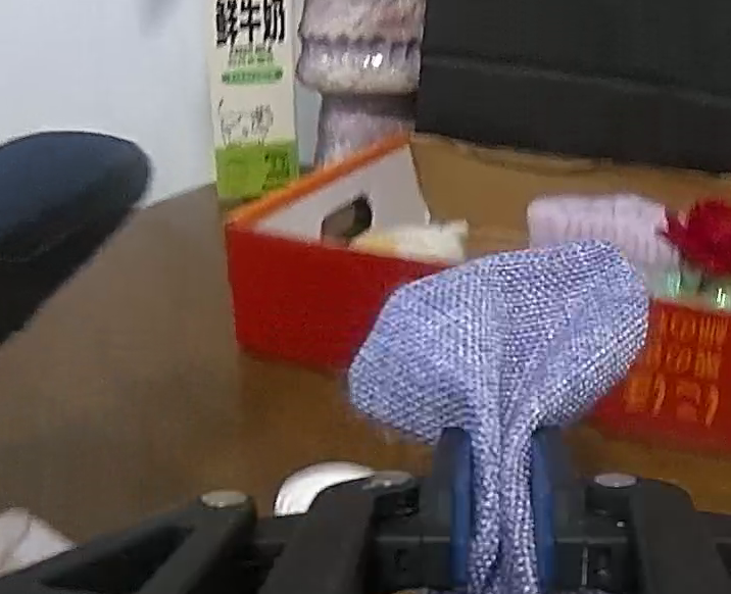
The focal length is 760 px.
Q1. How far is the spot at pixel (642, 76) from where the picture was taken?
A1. 47.5 cm

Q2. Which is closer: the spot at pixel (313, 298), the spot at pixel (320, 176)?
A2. the spot at pixel (313, 298)

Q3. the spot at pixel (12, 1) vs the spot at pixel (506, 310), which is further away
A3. the spot at pixel (12, 1)

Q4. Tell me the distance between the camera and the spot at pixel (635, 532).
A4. 8.2 cm

